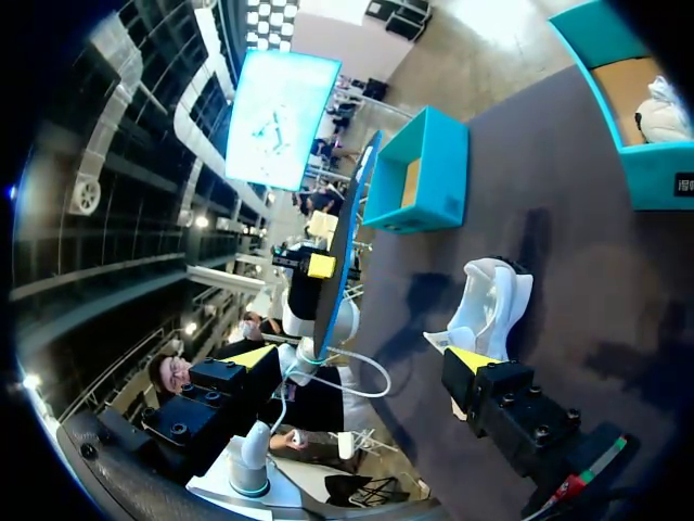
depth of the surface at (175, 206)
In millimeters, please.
About 3835 millimeters
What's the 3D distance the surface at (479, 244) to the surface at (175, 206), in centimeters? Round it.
About 586 centimeters
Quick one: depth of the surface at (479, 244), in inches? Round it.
About 18 inches
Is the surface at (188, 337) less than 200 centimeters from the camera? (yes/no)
No
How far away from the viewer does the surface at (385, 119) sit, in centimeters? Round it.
About 394 centimeters
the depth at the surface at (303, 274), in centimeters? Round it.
About 34 centimeters
